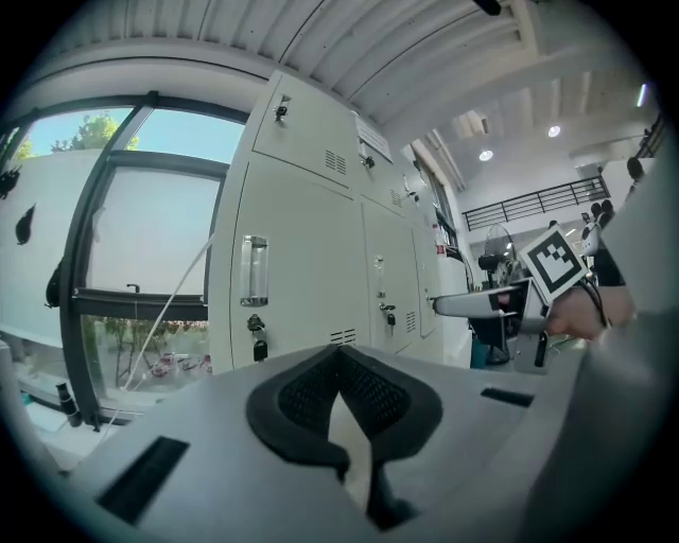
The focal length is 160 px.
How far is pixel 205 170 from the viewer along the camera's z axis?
2.355 ft

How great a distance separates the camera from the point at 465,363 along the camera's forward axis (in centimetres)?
77.3

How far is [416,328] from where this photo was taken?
51.4 centimetres

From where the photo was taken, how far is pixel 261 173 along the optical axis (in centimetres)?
25.6

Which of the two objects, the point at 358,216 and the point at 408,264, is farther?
the point at 408,264

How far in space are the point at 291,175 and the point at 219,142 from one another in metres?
1.141

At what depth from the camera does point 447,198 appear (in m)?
4.993

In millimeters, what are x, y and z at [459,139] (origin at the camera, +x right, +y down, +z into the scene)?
(3576, -3818, 3295)

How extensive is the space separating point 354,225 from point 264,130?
305 millimetres

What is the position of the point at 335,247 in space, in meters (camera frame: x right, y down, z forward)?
(-0.008, -0.043, 0.339)

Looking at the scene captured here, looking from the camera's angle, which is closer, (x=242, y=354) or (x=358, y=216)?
(x=242, y=354)

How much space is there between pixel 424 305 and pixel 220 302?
643 mm

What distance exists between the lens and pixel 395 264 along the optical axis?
47.7 centimetres

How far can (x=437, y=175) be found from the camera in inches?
177.00

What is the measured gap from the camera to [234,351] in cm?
19.1

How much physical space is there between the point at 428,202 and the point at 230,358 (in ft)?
3.532

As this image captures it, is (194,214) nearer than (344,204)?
No
